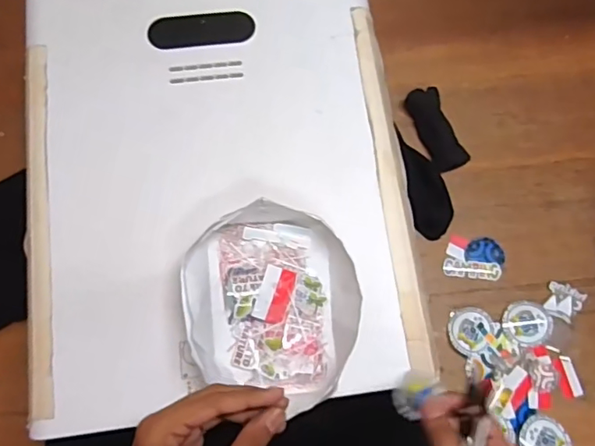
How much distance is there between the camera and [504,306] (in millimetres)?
721

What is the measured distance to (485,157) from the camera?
2.553 ft

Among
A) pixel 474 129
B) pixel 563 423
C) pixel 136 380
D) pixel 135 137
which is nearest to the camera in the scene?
pixel 136 380

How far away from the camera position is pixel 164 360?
532 millimetres

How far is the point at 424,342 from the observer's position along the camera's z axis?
1.795 feet

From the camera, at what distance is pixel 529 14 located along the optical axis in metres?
0.858

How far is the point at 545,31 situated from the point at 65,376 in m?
0.826

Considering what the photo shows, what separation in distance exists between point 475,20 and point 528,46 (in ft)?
0.298

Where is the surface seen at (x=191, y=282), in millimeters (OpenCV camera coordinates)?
(-99, 56, 503)

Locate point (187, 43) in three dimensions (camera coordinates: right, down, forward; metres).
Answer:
(-0.128, -0.209, 0.627)

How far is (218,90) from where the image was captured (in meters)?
0.613

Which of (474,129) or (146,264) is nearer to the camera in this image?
(146,264)

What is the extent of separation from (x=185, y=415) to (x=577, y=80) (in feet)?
2.472

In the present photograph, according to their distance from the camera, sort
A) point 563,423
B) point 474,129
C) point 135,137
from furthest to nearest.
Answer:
point 474,129 > point 563,423 > point 135,137

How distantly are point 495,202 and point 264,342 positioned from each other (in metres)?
0.415

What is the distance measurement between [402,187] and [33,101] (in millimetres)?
422

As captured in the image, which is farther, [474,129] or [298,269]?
[474,129]

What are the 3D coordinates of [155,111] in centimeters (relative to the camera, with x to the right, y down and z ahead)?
(-15.9, -12.4, 60.5)

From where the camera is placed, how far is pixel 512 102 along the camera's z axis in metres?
0.808

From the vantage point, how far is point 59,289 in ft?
1.789

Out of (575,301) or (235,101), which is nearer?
(235,101)

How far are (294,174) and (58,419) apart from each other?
33.8cm

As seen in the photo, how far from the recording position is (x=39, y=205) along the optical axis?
567 millimetres
